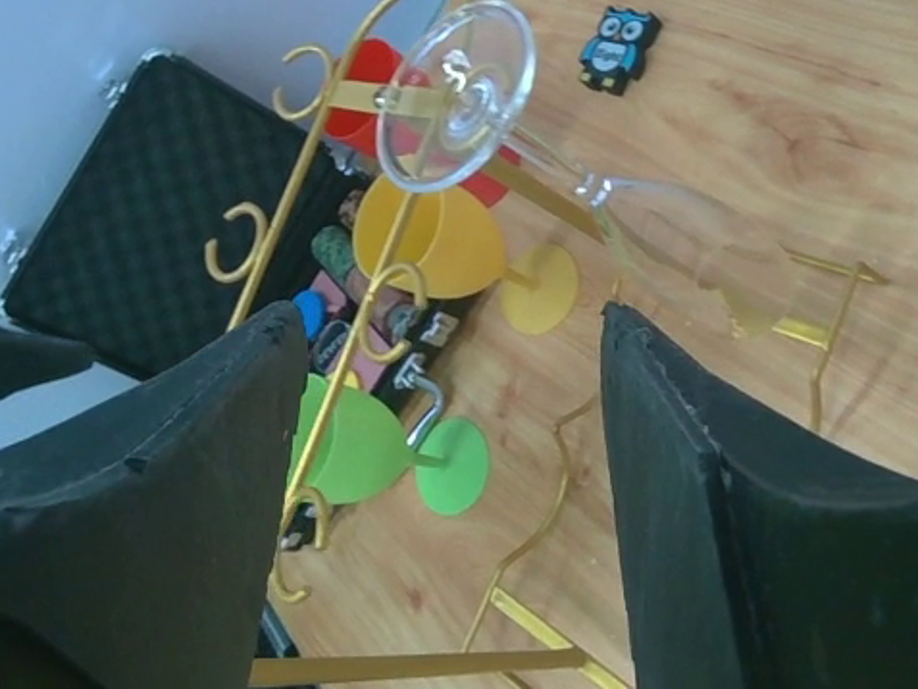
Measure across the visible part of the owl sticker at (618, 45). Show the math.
Physical span ≈ 7.0 cm
Edge pixels: (602, 89), (632, 10)
Apparent span = √((632 - 602)² + (89 - 10)²) = 85 px
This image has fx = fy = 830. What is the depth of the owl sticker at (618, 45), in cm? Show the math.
Depth = focal length × physical span / apparent span = 830 × 7.0 / 85 = 68.4 cm
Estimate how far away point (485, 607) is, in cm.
59.6
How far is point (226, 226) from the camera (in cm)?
81.4
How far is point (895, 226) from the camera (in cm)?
50.7
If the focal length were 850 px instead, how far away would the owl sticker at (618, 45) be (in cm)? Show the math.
Depth = focal length × physical span / apparent span = 850 × 7.0 / 85 = 70.0 cm
